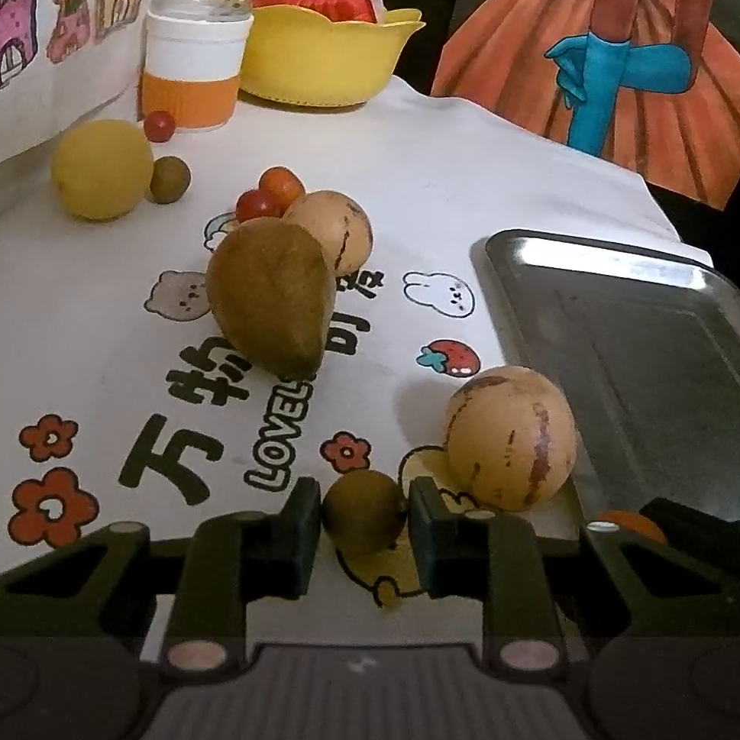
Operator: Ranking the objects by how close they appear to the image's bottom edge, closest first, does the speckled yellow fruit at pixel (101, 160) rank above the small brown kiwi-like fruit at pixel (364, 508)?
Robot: no
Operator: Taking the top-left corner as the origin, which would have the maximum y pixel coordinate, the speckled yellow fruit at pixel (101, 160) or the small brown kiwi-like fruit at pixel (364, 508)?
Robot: the small brown kiwi-like fruit
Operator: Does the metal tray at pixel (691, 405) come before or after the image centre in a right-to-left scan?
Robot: before
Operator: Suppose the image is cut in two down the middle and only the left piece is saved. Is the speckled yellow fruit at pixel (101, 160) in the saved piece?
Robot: yes
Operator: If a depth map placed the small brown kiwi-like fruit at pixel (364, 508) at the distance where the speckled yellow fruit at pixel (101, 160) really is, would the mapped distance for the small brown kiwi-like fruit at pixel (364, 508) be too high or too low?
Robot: too high
